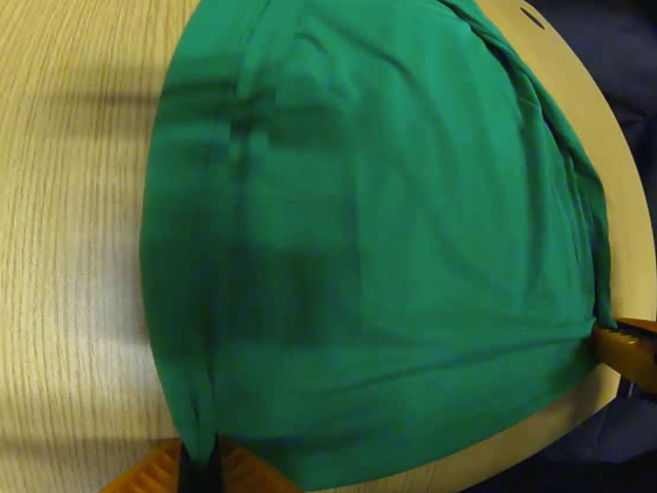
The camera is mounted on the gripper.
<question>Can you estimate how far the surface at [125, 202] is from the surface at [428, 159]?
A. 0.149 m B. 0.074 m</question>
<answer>A.</answer>
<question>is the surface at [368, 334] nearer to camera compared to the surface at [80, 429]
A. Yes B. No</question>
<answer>B.</answer>
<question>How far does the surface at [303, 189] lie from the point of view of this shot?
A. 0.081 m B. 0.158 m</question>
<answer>B.</answer>
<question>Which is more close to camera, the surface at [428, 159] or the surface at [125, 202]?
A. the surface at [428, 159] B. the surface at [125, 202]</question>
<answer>B.</answer>
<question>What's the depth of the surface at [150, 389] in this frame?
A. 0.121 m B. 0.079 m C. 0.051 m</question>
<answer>A.</answer>
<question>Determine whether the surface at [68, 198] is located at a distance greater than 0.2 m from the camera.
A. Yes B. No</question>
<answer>B.</answer>
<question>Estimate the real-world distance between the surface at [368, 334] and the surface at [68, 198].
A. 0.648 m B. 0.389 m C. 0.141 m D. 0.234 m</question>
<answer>C.</answer>
